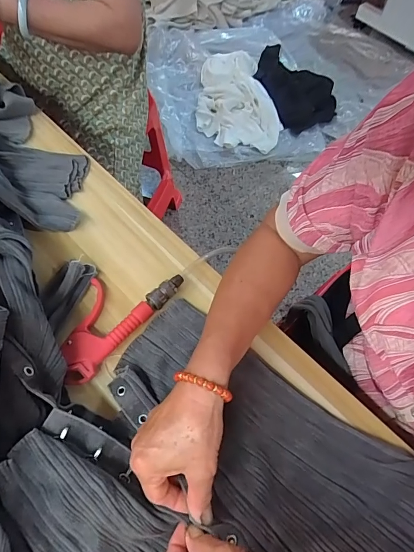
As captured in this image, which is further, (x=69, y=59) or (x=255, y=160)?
(x=255, y=160)

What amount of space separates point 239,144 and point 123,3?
96.1 centimetres

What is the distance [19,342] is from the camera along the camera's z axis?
1.169 feet

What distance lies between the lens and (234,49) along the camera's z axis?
1.78m

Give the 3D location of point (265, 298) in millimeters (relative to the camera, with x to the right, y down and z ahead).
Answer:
(61, 23, 373)

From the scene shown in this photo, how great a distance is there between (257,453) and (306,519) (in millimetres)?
70

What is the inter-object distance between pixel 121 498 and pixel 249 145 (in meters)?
1.45

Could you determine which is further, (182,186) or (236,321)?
(182,186)

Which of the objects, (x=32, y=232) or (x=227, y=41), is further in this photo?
(x=227, y=41)

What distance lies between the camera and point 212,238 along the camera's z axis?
4.412 ft

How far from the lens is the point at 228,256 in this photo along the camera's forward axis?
1.30m

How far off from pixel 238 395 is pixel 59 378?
18.7 cm

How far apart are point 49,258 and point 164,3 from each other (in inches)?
77.36

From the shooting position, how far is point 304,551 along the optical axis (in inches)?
12.83

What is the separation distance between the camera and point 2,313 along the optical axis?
1.094 feet

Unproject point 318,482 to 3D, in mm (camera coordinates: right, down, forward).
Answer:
(111, 205, 356)

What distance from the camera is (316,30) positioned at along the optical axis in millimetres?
1970

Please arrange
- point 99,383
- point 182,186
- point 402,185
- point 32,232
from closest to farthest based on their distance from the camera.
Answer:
point 402,185 → point 99,383 → point 32,232 → point 182,186

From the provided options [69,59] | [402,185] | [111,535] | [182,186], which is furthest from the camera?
[182,186]

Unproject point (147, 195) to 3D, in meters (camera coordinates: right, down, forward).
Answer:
(-0.242, -0.325, 1.451)

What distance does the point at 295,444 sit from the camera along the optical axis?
0.37m

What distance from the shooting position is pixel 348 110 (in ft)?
5.47

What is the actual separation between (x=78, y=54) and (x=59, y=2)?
0.15 meters
